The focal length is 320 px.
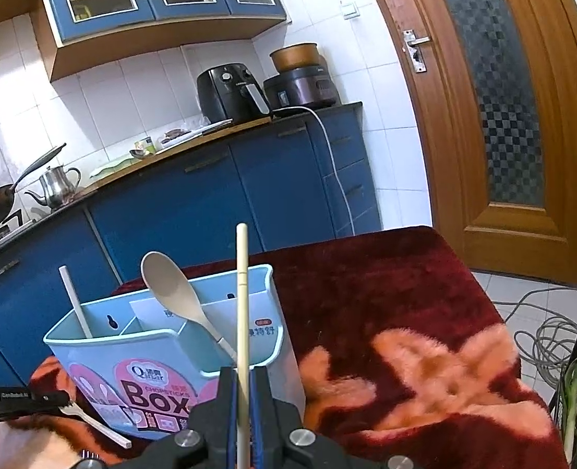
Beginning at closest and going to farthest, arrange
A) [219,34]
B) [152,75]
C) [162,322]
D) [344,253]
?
[162,322] → [344,253] → [152,75] → [219,34]

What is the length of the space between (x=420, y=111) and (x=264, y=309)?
1.234 metres

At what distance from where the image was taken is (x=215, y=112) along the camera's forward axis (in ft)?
3.957

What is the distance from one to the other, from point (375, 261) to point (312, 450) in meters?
0.345

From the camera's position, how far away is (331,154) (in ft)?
3.962

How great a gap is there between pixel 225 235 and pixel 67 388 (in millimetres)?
703

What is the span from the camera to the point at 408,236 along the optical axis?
438mm

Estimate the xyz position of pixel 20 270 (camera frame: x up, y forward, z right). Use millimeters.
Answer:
(-53, 545, -611)

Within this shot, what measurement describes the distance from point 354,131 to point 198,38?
85.5 cm

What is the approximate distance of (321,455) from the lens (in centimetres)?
6.4

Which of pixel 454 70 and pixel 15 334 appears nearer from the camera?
pixel 15 334

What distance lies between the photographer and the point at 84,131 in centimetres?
104.9

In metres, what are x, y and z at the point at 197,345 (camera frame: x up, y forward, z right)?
(-0.070, 0.190, -0.058)

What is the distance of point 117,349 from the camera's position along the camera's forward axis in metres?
0.169

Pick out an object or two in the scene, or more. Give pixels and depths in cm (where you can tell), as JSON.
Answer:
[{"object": "box", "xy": [155, 392], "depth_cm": 17.9}, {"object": "white stick", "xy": [75, 303], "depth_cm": 23.6}, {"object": "wooden spoon", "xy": [168, 281], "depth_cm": 21.0}, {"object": "pale chopstick", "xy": [242, 298], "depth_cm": 12.9}, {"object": "wooden door", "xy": [499, 115]}, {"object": "fork", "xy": [97, 423]}]

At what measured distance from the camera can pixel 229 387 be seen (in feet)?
0.317

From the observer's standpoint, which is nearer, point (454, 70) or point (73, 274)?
point (73, 274)

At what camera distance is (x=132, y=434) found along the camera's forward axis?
0.211m
